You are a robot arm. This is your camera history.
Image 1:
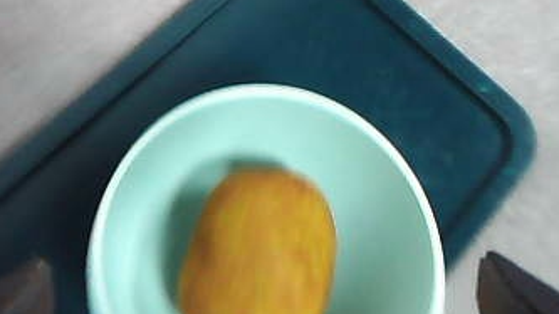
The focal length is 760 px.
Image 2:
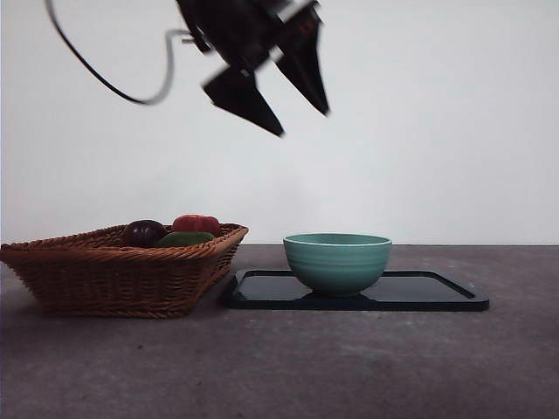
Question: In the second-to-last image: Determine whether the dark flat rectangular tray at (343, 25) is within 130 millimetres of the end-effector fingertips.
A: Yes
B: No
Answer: B: No

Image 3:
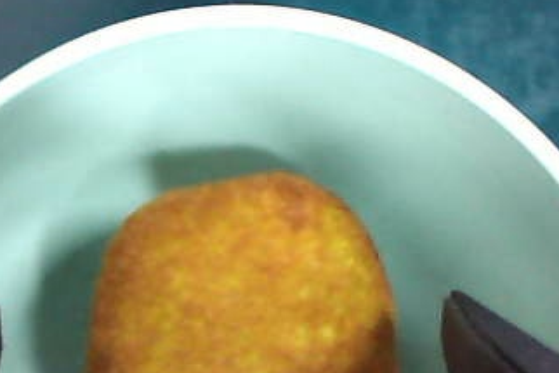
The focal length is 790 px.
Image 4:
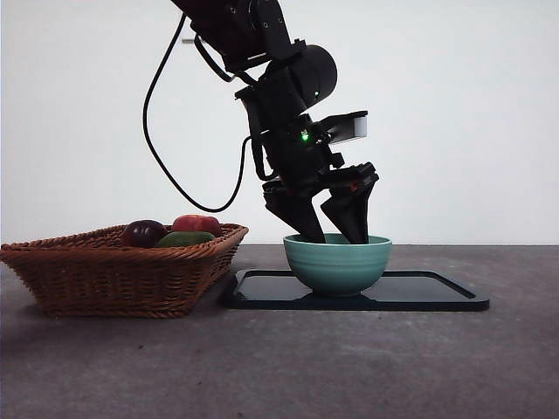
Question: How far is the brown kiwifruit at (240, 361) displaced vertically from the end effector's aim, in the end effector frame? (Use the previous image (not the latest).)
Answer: down 5 millimetres

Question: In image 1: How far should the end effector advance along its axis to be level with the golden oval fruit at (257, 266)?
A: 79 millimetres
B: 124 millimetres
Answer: B: 124 millimetres

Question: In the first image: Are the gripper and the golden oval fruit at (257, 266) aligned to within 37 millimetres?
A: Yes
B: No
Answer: B: No

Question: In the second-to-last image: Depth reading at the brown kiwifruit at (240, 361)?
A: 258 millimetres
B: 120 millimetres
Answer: B: 120 millimetres

